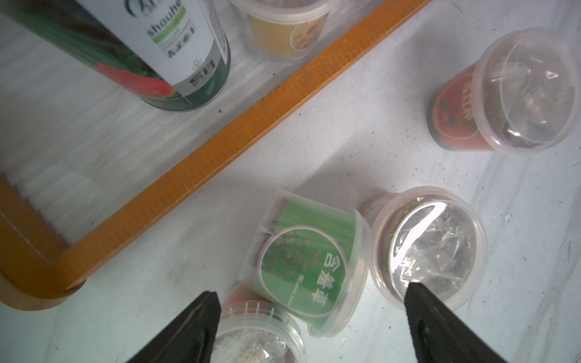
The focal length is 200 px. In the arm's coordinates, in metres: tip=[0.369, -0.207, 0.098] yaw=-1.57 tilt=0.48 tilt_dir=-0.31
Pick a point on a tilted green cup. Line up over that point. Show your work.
Tilted green cup: pixel (302, 261)
Going straight down, the gripper lands at: (293, 279)
Error right in the image ≈ 0.005 m
Error up in the image ≈ 0.009 m
Image right, in the arm's axes = (cos(yaw), sin(yaw)) = (cos(-1.57), sin(-1.57)) = (0.001, -1.000)
Image up, in the arm's axes = (-sin(yaw), cos(yaw)) = (1.000, 0.001)
Move = error right * image right + error up * image up = 0.005 * (0.001, -1.000) + 0.009 * (1.000, 0.001) = (0.009, -0.005) m
Goal = tip + move = (0.369, -0.207) + (0.009, -0.005) = (0.378, -0.212) m
Length of the move = sqrt(0.009^2 + (-0.005)^2) = 0.010 m
Lined up before the move (within 0.02 m)? 0.010 < 0.02, so yes
